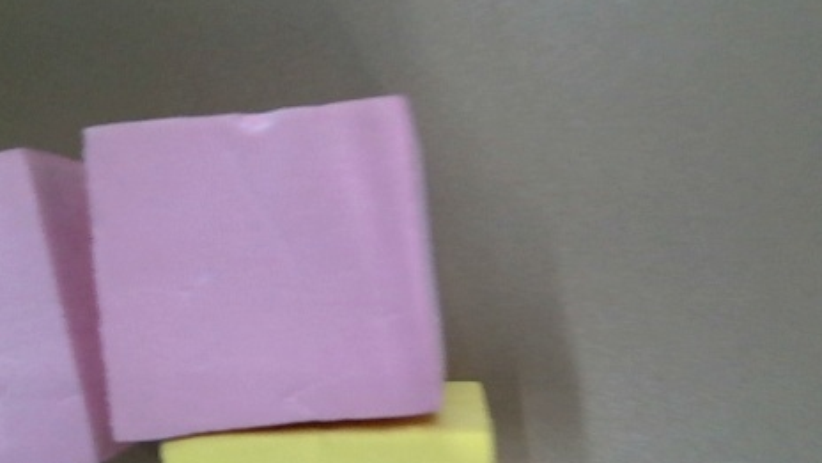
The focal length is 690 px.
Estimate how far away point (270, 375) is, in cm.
12.6
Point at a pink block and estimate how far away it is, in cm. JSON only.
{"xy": [263, 240], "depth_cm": 12.7}
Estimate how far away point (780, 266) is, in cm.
18.3
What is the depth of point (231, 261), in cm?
12.7
